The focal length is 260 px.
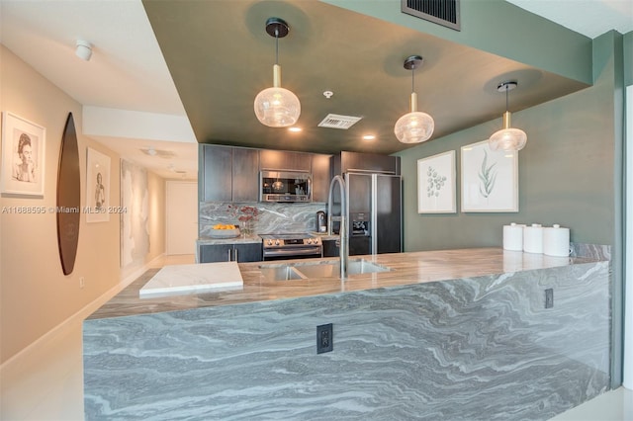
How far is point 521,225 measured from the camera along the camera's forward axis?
229 centimetres

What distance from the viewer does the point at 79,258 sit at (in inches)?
124

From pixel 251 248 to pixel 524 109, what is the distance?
3.22 m

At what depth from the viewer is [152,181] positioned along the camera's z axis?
6270 millimetres

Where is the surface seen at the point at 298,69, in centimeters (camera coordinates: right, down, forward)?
(-12, -91, 170)

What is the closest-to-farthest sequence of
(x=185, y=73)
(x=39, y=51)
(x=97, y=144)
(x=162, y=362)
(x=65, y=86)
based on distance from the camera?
(x=162, y=362)
(x=185, y=73)
(x=39, y=51)
(x=65, y=86)
(x=97, y=144)

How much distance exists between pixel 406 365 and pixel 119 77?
3319 millimetres

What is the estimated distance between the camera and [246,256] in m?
3.37

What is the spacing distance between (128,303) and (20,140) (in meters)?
2.38

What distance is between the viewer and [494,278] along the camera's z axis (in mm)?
1461

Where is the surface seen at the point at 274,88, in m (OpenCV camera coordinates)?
(-0.21, -0.61, 1.32)

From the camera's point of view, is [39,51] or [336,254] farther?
[336,254]

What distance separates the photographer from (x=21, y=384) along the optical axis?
198cm

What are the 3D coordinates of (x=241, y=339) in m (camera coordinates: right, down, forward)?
(-0.29, 0.50, 1.03)

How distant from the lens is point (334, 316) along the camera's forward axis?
3.79ft

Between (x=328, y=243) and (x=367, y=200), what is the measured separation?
32.8 inches

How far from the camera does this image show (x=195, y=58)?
5.16 feet

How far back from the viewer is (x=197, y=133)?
318 centimetres

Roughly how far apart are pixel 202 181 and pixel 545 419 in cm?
396

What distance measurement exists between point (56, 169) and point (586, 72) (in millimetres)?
4734

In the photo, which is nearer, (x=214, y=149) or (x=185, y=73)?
(x=185, y=73)

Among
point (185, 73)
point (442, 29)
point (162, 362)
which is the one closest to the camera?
point (162, 362)

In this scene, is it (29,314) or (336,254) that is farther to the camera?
(336,254)
